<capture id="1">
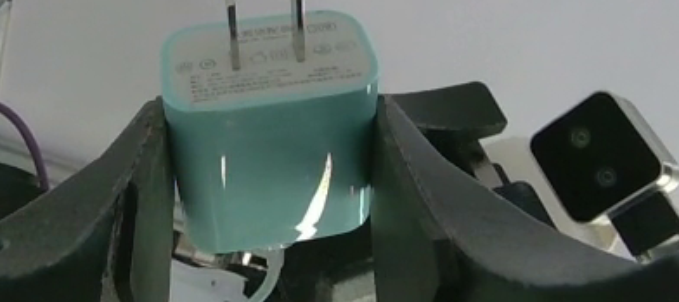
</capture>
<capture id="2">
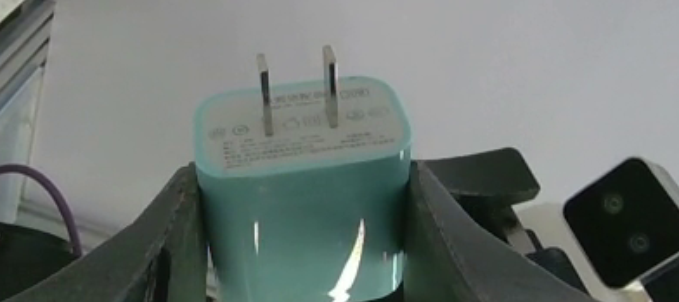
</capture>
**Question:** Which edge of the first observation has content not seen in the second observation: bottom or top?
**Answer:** bottom

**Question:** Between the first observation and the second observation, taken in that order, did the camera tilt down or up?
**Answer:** up

